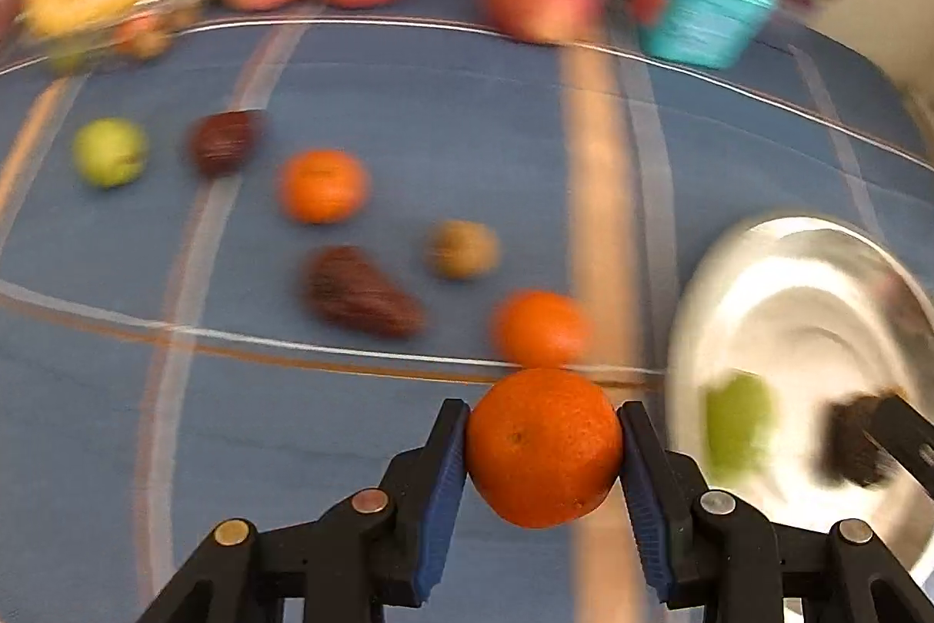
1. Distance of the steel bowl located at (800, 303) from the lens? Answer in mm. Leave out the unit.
253
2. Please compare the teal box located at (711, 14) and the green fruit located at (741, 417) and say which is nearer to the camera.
green fruit
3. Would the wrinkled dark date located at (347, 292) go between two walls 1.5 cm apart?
No.
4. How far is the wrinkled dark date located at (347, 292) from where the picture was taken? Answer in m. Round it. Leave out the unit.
0.18
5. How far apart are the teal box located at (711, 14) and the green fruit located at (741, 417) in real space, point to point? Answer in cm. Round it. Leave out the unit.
26
